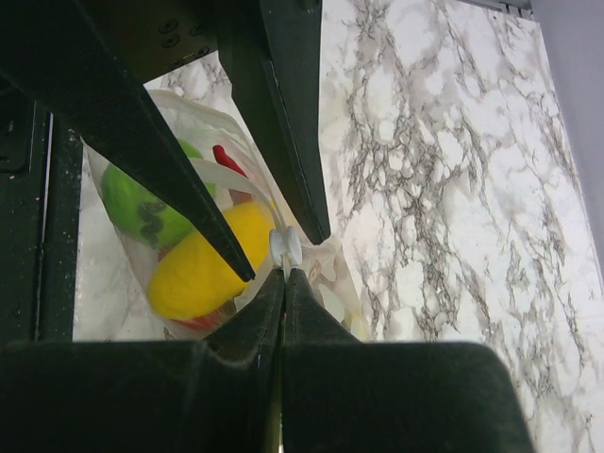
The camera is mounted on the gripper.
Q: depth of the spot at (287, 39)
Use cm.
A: Estimated at 8.7cm.
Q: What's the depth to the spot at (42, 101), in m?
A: Somewhere near 0.069m.
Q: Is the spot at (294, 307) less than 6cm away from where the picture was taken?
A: no
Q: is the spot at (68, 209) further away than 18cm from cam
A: yes
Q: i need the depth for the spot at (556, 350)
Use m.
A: It's roughly 0.504m from the lens.
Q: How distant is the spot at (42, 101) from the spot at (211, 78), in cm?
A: Roughly 38.8cm in a straight line.
